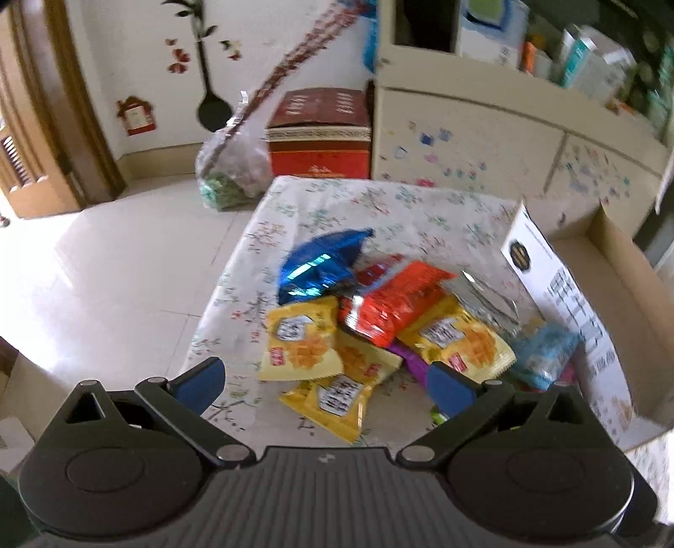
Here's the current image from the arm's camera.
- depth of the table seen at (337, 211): 40 centimeters
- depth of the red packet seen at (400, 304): 25 centimeters
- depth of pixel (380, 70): 31 centimeters
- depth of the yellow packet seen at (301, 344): 26 centimeters
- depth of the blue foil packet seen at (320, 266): 27 centimeters
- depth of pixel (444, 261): 34 centimeters
